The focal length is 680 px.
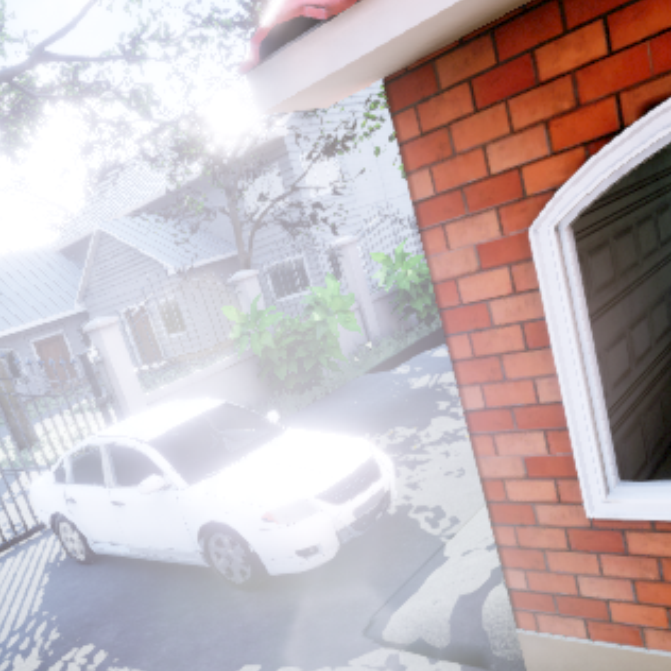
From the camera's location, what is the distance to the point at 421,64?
3.11 m

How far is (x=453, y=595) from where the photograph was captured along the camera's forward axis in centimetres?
429

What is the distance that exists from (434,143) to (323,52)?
65 centimetres

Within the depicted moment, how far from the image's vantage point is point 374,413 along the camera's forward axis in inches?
409

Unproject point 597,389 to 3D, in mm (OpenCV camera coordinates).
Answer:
(1099, 257, 3031)

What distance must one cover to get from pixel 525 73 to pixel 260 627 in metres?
3.98

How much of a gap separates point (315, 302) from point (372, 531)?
20.7 feet

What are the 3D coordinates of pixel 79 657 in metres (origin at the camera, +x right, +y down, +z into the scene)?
(-2.14, 2.68, 5.12)

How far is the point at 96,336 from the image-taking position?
33.7 feet

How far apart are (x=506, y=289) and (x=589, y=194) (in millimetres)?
486

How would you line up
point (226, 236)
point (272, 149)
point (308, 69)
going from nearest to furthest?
point (308, 69), point (272, 149), point (226, 236)

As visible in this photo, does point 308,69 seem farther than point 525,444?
No

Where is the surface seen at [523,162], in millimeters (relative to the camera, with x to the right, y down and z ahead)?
(724, -649, 2963)

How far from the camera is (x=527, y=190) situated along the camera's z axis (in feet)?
9.77

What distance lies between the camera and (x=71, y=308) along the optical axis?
28.9 meters

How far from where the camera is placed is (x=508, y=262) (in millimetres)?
3095

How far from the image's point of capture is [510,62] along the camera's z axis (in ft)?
9.53

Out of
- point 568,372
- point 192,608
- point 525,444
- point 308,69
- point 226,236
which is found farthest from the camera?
point 226,236

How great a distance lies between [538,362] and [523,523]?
2.75 feet

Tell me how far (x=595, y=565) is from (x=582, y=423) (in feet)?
2.38

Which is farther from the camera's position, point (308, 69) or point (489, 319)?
point (489, 319)

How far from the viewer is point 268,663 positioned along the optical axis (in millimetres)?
4364

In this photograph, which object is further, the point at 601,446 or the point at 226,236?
the point at 226,236
